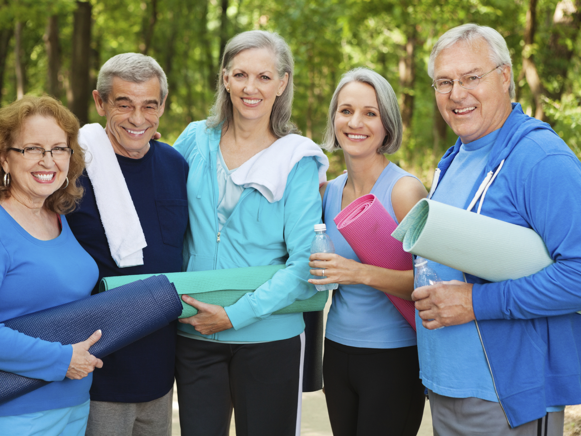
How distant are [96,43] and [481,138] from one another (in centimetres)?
2477

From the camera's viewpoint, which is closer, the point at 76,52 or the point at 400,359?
the point at 400,359

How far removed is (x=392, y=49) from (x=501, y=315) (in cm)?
1529

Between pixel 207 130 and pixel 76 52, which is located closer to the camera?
pixel 207 130

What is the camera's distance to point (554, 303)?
75.3 inches

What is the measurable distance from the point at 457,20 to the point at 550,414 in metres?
9.26

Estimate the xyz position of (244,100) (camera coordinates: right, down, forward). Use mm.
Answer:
(-230, -583, 2720)

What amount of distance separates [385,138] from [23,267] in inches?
70.8

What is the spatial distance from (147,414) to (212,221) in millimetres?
994

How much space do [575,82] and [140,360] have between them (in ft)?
25.0

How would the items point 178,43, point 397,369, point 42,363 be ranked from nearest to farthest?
point 42,363
point 397,369
point 178,43

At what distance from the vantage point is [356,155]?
2.79m

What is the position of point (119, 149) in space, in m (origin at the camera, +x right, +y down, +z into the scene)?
(-0.85, -0.34, 2.70)

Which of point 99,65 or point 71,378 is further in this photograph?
point 99,65

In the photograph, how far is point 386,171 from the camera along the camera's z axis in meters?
2.77

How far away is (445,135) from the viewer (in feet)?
47.5

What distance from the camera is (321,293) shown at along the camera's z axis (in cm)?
274

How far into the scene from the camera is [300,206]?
268cm

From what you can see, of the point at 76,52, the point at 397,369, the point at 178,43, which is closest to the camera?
the point at 397,369

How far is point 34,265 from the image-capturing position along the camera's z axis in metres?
2.14

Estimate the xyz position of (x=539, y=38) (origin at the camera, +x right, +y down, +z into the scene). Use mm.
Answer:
(3859, -2781, 8581)

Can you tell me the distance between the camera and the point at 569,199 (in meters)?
1.86

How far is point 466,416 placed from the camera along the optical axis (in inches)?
83.8
